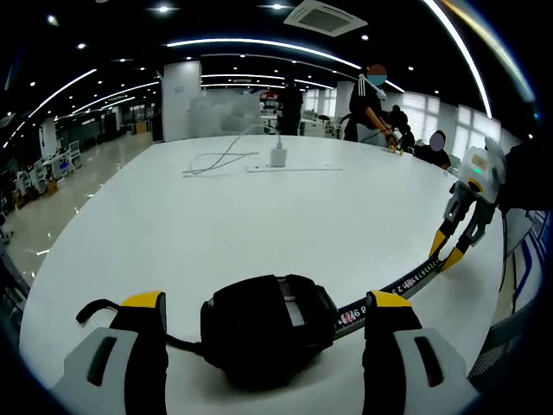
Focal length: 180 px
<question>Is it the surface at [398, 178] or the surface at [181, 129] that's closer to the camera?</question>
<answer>the surface at [398, 178]</answer>
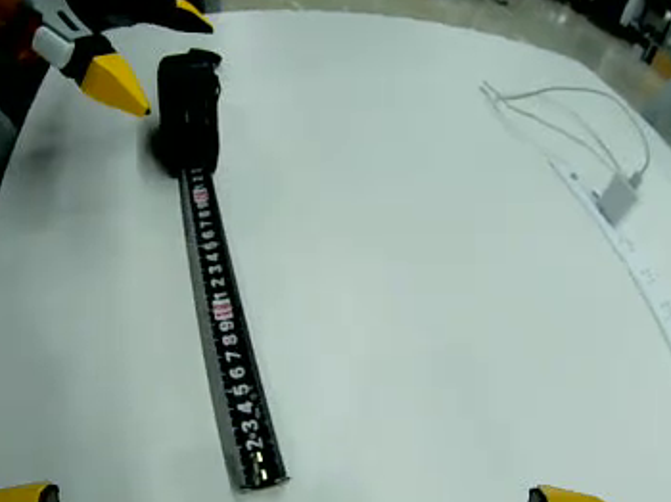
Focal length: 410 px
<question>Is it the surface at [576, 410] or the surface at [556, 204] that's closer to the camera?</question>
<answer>the surface at [576, 410]</answer>
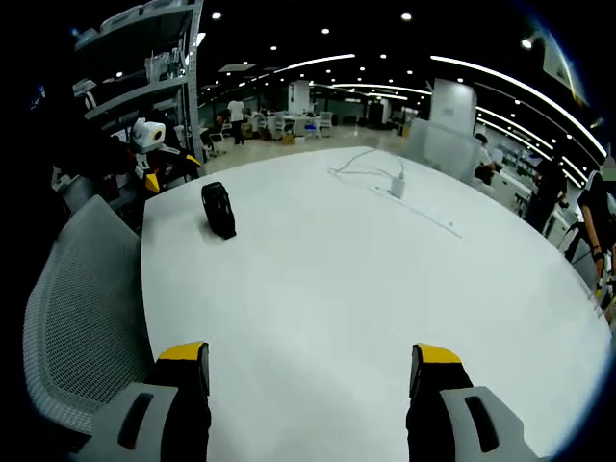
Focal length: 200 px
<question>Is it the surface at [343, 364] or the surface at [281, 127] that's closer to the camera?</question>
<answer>the surface at [343, 364]</answer>
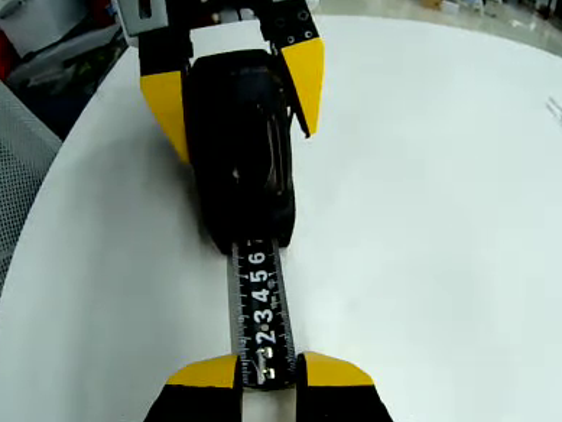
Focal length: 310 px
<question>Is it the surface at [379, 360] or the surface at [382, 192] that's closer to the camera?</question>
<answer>the surface at [379, 360]</answer>
